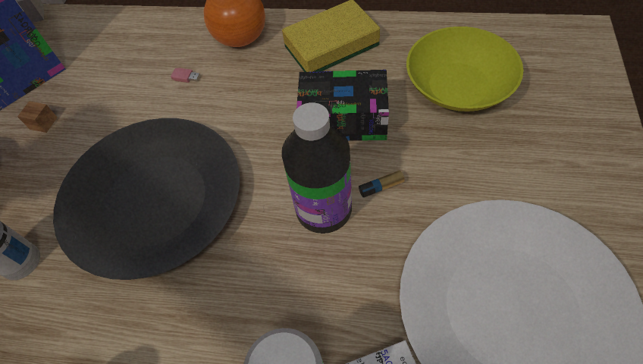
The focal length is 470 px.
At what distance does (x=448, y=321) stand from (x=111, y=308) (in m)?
0.334

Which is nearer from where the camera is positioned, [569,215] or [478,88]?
[569,215]

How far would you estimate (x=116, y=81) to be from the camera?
648 millimetres

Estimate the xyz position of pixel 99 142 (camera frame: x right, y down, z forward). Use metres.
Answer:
(-0.265, -0.048, 0.562)

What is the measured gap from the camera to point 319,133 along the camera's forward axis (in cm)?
38.6

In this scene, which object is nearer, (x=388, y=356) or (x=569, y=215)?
(x=388, y=356)

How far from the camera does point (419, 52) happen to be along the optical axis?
599 mm

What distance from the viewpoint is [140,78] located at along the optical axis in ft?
2.126

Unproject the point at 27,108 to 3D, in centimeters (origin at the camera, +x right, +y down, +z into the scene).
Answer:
(-37.2, -9.3, 59.6)

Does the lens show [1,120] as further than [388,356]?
Yes

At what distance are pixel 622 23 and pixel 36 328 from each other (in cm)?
176.1

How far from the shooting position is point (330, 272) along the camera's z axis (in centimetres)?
48.0

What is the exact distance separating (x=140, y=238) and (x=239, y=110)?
7.91 inches

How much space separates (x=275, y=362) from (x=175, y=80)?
1.478 ft

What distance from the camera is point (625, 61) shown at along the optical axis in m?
1.429

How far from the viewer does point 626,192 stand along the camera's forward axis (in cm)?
50.3

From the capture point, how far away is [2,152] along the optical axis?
59.6 cm
